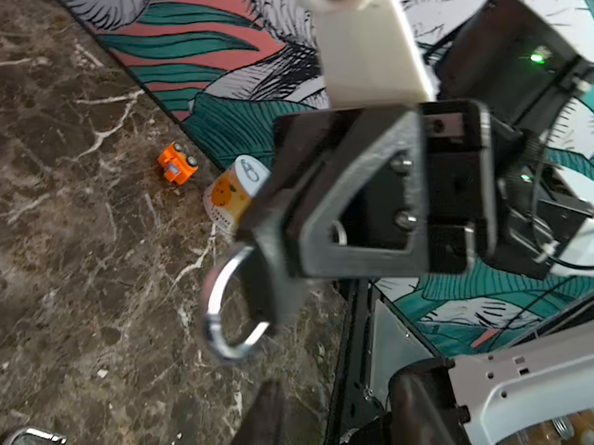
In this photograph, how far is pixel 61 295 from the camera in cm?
40.2

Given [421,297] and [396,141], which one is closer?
[396,141]

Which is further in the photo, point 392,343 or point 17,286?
point 392,343

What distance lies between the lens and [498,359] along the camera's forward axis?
0.44 meters

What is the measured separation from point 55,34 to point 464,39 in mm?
512

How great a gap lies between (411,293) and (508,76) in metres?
0.60

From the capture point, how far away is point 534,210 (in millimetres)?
264

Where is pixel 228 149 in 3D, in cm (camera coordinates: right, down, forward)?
(-10.8, -11.4, 73.6)

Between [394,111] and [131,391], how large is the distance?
0.33 metres

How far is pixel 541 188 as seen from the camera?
0.880 feet

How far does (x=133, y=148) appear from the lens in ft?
1.81

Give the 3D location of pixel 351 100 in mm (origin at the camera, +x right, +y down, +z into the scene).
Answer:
(26, -55, 210)

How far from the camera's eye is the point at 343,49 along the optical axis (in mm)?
196

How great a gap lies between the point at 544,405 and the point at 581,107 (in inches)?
15.38

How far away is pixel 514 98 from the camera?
23.3cm

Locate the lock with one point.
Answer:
(210, 312)

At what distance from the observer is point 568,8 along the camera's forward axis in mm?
532

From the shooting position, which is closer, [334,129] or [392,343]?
[334,129]
